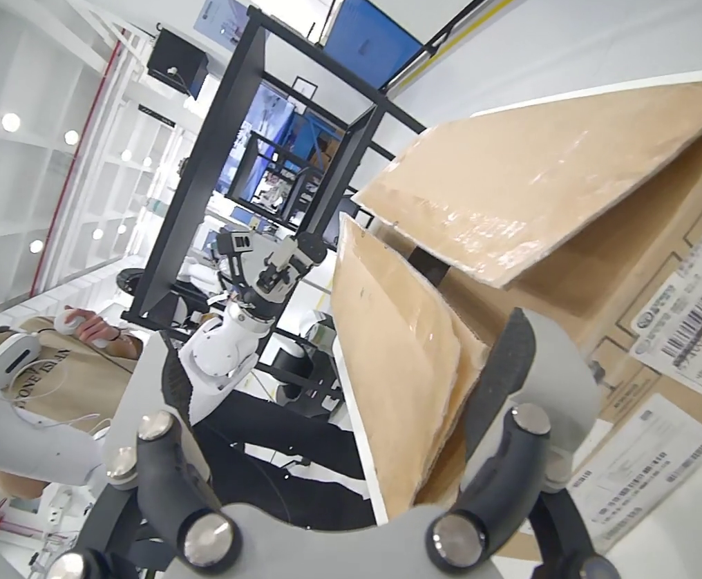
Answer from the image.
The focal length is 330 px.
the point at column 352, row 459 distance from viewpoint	107 cm
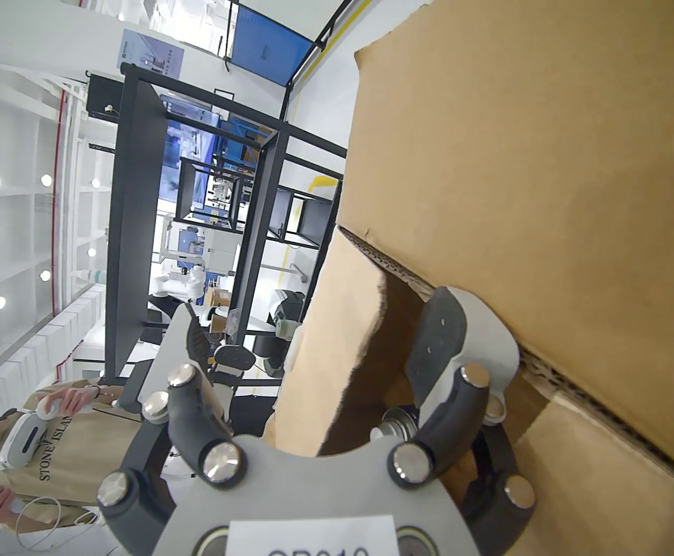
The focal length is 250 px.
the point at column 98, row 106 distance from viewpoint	238 cm
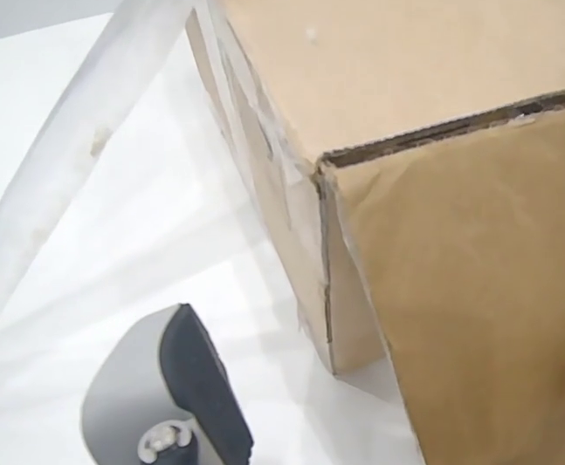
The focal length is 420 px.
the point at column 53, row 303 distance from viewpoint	28 cm
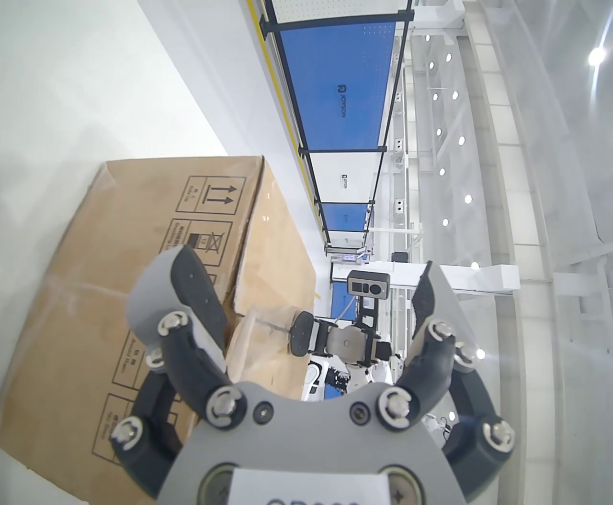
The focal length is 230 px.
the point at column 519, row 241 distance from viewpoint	385 cm
